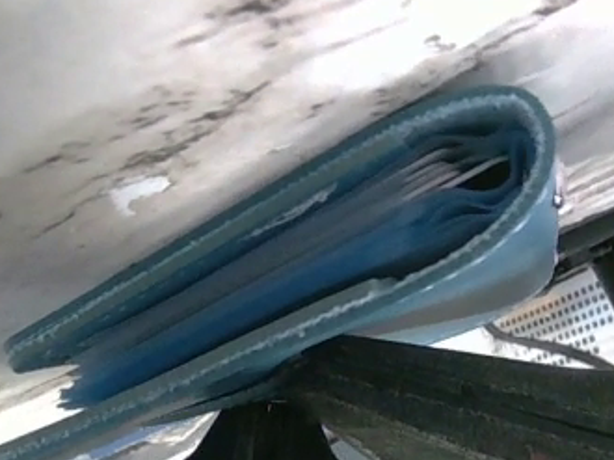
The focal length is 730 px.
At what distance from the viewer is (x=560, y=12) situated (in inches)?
2.95

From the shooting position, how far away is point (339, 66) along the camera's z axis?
0.204ft

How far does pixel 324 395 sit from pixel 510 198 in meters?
0.049

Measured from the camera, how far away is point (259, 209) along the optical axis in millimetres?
83

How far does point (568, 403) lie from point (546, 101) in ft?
0.146

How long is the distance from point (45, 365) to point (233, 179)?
1.69 inches

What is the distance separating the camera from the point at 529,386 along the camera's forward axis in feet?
0.362

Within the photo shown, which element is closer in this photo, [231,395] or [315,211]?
[315,211]

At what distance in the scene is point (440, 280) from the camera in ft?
0.276

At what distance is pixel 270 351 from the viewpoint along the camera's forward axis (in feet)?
0.302

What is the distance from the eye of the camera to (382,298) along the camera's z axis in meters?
0.087

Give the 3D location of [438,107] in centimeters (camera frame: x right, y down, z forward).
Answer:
(1.4, -1.3, 7.9)

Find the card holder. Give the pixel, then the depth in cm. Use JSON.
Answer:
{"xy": [319, 248], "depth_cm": 8.6}

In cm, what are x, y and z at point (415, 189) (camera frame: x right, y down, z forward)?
(1.2, -0.5, 8.5)

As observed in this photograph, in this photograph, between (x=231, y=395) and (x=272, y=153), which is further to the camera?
(x=231, y=395)

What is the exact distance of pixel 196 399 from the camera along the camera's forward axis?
0.329 feet

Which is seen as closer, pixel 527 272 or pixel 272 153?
pixel 272 153

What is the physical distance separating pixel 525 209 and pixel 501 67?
0.016 m
